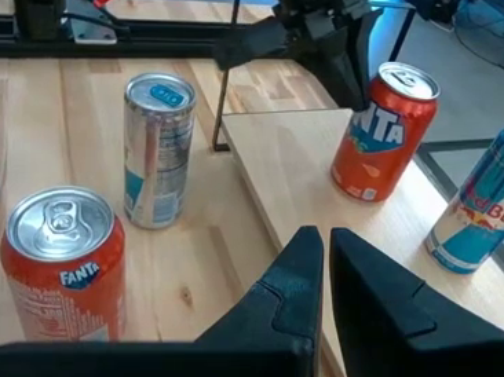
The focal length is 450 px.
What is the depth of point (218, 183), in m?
0.469
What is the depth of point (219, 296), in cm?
37.5
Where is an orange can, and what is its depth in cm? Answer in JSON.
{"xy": [64, 266], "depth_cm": 23.4}
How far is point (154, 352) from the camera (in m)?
0.035
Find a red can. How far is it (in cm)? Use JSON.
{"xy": [387, 128], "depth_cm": 38.0}
